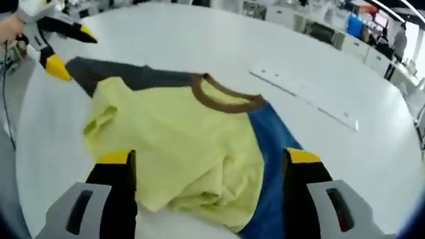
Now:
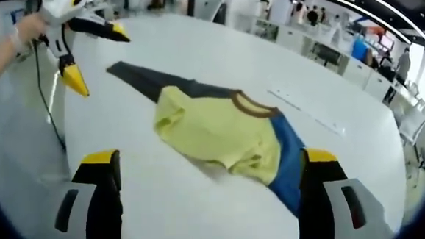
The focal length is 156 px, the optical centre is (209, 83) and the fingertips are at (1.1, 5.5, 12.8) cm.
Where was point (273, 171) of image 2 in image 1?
[248, 209]
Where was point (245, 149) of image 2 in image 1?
[199, 172]
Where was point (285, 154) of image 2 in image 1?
[272, 173]
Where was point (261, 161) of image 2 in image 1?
[225, 195]
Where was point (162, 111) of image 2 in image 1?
[92, 111]
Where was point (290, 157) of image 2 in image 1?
[278, 178]
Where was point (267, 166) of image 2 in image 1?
[238, 201]
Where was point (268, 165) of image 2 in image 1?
[240, 200]
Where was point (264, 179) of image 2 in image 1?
[231, 224]
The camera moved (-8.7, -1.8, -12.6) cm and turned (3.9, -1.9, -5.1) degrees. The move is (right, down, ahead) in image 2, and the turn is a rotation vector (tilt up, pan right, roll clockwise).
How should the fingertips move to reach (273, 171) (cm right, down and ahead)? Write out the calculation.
In image 1: (248, 209)
Lens distortion: too large to triangulate
Depth ≈ 23.7 cm
Right of the camera ≈ 11.9 cm
Down from the camera ≈ 16.2 cm
From the fingertips = (right, down, depth) - fingertips = (11.9, 16.2, 23.7) - (1.1, 5.5, 12.8) = (10.8, 10.7, 10.9) cm
Would closing now pinch that exact spot? no
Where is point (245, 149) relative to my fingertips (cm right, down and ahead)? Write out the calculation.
In image 1: (199, 172)
Lens distortion: too large to triangulate
Depth ≈ 25.4 cm
Right of the camera ≈ 6.4 cm
Down from the camera ≈ 11.7 cm
From the fingertips = (right, down, depth) - fingertips = (6.4, 11.7, 25.4) - (1.1, 5.5, 12.8) = (5.3, 6.2, 12.6) cm
Would closing now pinch that exact spot? no
